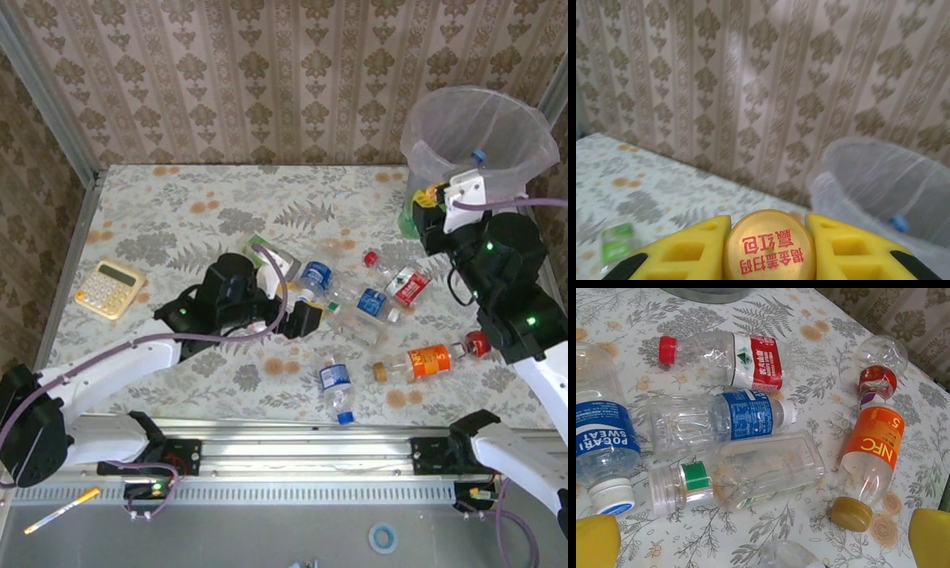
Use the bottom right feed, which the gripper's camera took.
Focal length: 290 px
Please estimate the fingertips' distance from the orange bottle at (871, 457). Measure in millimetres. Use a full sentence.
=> The distance separating the orange bottle at (871, 457) from the fingertips is 255mm.
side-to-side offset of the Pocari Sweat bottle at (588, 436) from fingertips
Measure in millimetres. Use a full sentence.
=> The sideways correction needed to align the end effector with the Pocari Sweat bottle at (588, 436) is 133mm to the left.
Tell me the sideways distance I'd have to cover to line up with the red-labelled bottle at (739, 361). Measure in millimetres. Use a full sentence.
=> Laterally, the red-labelled bottle at (739, 361) lies away from the gripper tips by 24mm to the left.
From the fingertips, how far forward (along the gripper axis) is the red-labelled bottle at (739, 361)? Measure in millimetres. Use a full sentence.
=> Ignoring sideways offset, the red-labelled bottle at (739, 361) is ahead of the fingertips along the approach axis by 278mm.
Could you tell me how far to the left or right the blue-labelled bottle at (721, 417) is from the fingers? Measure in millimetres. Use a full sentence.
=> Measured sideways from the fingers, the position of the blue-labelled bottle at (721, 417) is 37mm to the left.
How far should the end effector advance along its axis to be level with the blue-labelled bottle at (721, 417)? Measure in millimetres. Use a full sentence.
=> To be level with the blue-labelled bottle at (721, 417), the gripper must still advance 182mm.
